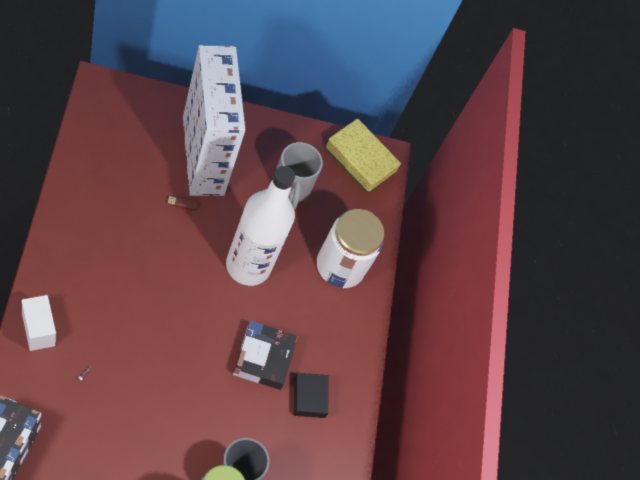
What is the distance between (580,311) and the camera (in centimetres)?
309.4

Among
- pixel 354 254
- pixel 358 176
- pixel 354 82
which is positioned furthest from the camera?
pixel 354 82

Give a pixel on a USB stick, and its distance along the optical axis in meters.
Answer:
(183,203), 1.890 meters

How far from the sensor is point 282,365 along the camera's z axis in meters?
1.781

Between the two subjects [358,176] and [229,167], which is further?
[358,176]

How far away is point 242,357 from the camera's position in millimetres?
1772

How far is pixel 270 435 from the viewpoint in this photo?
5.760ft

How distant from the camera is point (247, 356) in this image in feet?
5.822

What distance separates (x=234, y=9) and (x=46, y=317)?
0.697m

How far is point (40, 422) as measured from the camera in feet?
5.411

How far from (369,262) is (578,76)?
6.142ft

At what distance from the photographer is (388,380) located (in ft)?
6.745

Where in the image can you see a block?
(38,322)

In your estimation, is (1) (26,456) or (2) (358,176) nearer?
(1) (26,456)

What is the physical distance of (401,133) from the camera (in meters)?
3.224

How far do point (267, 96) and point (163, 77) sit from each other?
21.2cm

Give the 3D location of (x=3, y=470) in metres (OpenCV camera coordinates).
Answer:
(-0.436, 0.318, 1.565)

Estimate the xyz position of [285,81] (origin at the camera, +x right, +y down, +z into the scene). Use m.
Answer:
(-0.068, -0.313, 2.240)

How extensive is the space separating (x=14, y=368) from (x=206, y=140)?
0.452 meters
